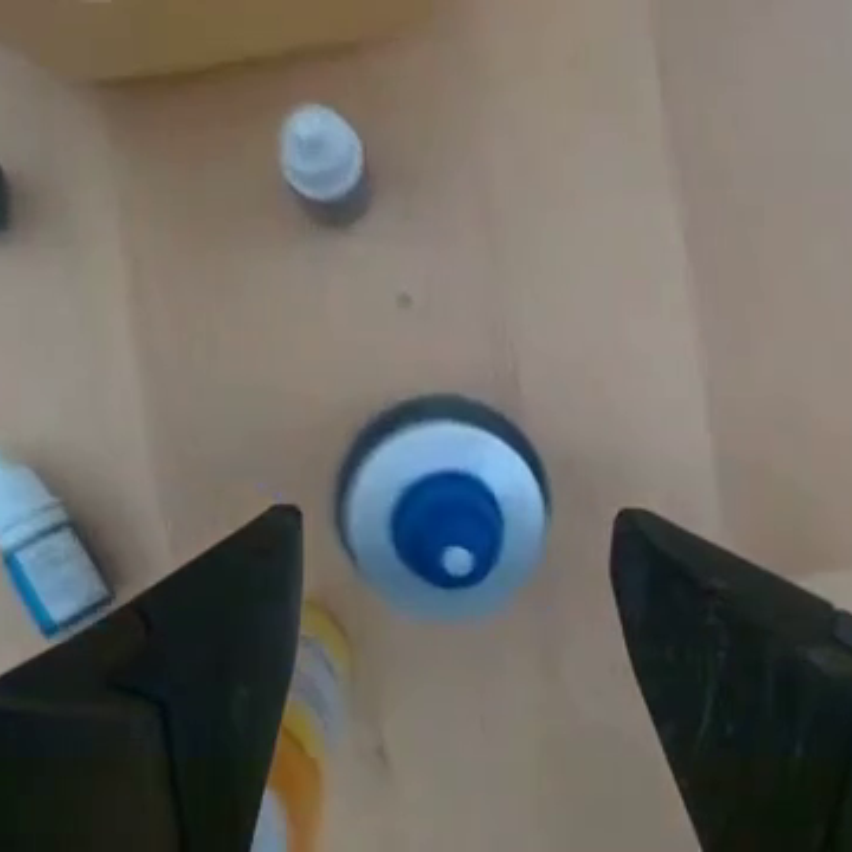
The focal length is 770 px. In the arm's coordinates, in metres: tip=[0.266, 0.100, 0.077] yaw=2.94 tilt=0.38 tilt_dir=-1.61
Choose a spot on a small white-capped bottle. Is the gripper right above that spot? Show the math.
Small white-capped bottle: pixel (50, 566)
Spot straight below the gripper: (457, 503)
Offset right in the image ≈ -0.097 m
Offset up in the image ≈ -0.014 m
Image right, in the arm's axes = (cos(yaw), sin(yaw)) = (cos(2.94), sin(2.94)) = (-0.980, 0.200)
Image up, in the arm's axes = (-sin(yaw), cos(yaw)) = (-0.200, -0.980)
Move = offset right × image right + offset up × image up = -0.097 × (-0.980, 0.200) + (-0.014) × (-0.200, -0.980) = (0.098, -0.006) m
Goal = tip + move = (0.266, 0.100) + (0.098, -0.006) = (0.364, 0.094) m
Distance to move = √(0.098² + (-0.006)²) = 0.098 m
Lined up (within 0.02 m)? 0.098 ≥ 0.02, so no
